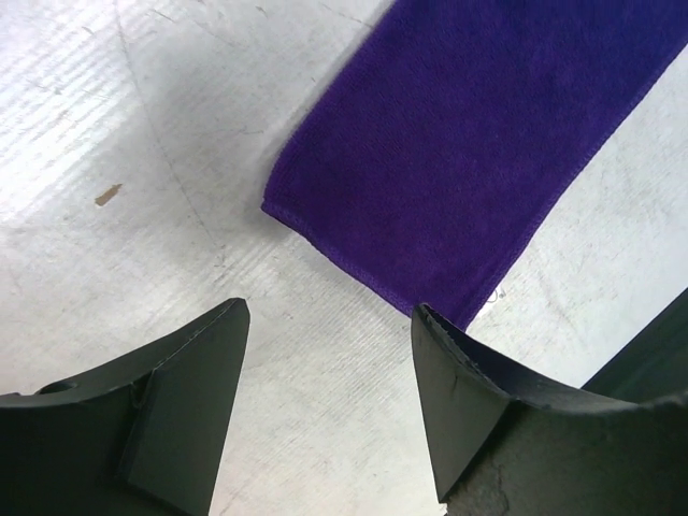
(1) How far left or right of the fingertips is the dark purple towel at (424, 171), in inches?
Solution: 1.8 to the right
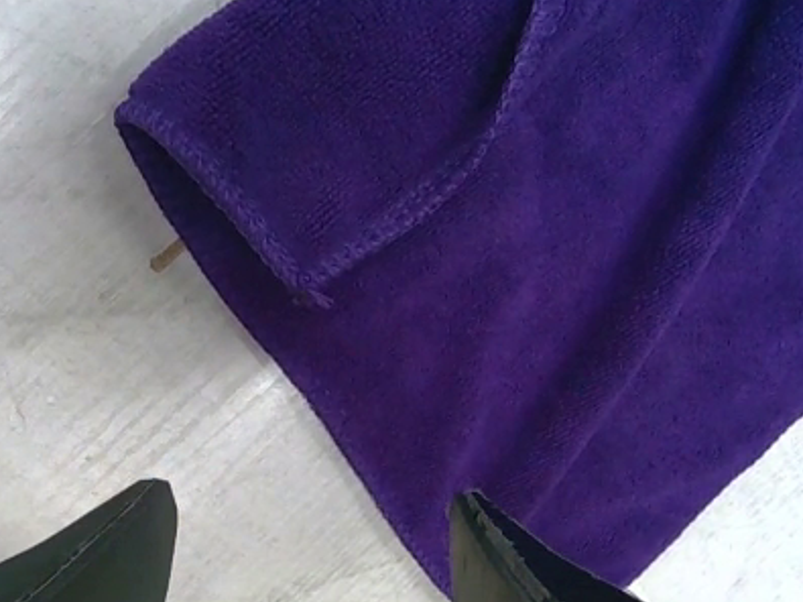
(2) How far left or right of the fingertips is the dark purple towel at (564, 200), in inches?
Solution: 2.4 to the right
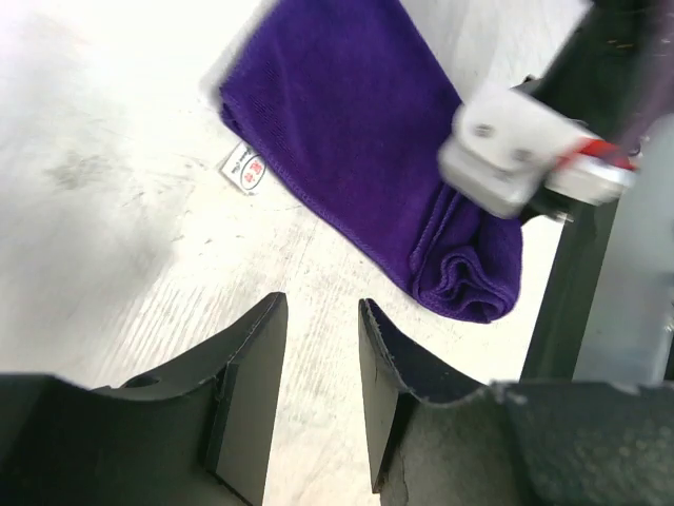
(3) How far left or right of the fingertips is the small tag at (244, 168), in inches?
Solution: 1.8 to the left
